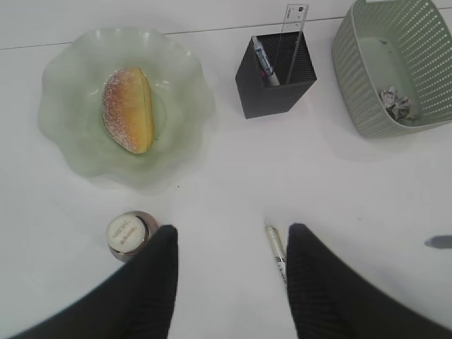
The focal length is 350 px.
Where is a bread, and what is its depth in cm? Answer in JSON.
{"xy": [128, 119], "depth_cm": 43.5}
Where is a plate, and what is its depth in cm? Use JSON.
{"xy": [75, 75], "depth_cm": 46.8}
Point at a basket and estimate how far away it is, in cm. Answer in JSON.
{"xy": [394, 44], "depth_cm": 60.3}
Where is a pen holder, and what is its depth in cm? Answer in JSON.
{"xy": [263, 99], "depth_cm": 45.9}
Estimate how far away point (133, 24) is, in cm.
54.2
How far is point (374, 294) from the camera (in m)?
0.077
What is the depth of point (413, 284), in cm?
50.5
